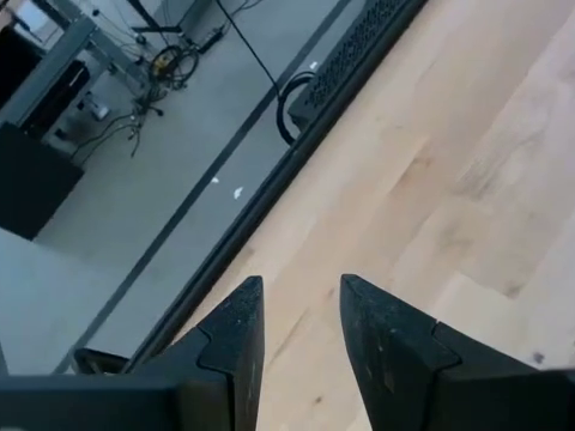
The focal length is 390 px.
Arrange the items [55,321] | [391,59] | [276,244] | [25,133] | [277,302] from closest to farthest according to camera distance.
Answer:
1. [277,302]
2. [276,244]
3. [391,59]
4. [55,321]
5. [25,133]

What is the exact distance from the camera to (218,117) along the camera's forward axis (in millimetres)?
2105

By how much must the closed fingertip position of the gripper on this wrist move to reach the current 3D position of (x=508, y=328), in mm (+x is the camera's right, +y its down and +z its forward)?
(164, 66, 193)

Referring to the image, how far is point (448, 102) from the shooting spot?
422 millimetres

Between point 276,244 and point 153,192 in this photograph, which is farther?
point 153,192

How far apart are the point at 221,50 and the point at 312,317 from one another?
2.38 meters

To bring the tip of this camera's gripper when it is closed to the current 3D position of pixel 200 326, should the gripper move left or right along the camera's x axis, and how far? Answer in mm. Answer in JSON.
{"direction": "left", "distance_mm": 20}

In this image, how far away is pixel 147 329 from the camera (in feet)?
5.31

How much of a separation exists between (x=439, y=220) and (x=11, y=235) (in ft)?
9.99

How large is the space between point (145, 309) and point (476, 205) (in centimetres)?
160.7

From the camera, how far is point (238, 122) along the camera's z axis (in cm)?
200.1

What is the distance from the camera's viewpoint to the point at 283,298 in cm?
40.1

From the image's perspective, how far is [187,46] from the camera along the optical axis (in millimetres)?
2602

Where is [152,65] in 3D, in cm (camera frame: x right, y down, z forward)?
(-95.3, -106.1, 268.1)

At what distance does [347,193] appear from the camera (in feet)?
1.40

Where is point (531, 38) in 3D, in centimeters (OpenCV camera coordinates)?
(25.2, -18.4, 41.8)

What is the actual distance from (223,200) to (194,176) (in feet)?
0.94

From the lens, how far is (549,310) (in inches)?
11.68

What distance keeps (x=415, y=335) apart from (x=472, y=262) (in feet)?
0.97

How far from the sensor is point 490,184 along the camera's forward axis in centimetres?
36.1

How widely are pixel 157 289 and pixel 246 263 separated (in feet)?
4.58

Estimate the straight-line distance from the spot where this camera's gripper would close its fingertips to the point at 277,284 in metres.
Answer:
0.31

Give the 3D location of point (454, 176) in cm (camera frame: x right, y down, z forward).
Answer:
(15.8, -3.7, 38.0)

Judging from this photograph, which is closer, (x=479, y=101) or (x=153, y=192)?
(x=479, y=101)

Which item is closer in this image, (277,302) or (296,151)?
(277,302)

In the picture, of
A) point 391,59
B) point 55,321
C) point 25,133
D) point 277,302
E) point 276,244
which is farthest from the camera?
point 25,133

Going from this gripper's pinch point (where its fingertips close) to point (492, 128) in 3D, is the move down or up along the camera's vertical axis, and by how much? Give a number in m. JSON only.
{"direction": "up", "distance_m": 0.104}
